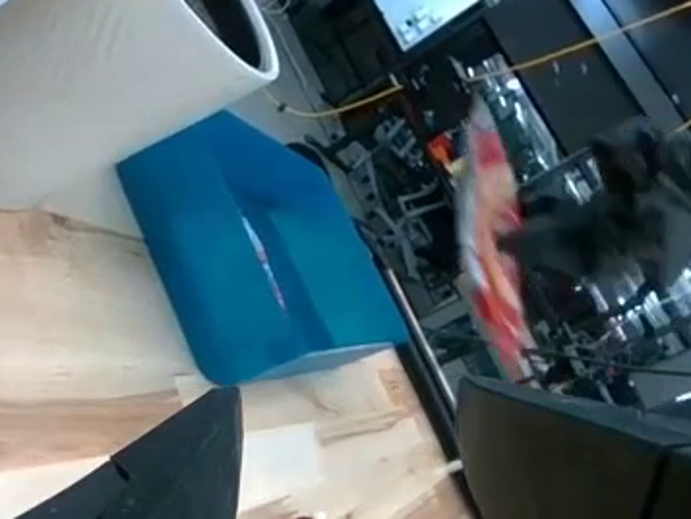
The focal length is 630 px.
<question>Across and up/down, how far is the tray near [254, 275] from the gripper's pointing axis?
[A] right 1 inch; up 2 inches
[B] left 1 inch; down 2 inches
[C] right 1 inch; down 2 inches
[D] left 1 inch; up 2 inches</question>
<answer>B</answer>
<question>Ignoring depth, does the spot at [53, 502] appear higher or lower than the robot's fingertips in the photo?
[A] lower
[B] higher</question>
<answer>A</answer>
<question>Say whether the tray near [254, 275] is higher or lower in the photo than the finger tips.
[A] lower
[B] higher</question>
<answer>B</answer>
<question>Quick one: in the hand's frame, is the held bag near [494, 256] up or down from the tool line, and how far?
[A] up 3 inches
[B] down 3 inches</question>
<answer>B</answer>
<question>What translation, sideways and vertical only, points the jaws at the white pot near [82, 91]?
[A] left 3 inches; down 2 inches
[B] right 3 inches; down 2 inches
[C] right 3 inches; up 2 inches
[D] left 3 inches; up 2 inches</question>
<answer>D</answer>
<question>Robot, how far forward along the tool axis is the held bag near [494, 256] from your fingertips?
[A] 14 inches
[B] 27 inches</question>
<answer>A</answer>
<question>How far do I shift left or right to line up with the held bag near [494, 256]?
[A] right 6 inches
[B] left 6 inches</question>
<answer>A</answer>
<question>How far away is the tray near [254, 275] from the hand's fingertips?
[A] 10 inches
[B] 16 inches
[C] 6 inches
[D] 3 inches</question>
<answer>A</answer>
